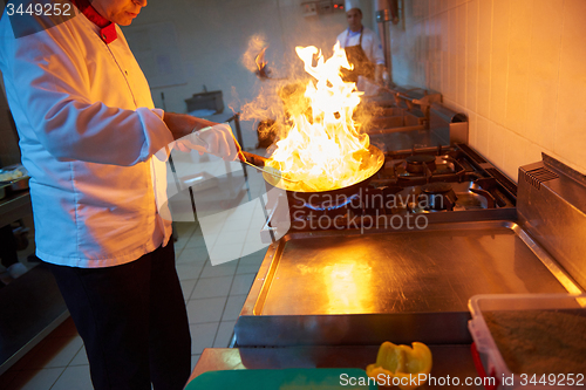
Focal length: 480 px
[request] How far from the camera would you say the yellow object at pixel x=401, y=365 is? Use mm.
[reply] 749
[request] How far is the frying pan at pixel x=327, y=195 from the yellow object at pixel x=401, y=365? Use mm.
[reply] 560
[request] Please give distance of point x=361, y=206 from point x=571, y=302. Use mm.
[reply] 624
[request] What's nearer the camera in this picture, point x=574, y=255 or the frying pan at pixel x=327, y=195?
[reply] point x=574, y=255
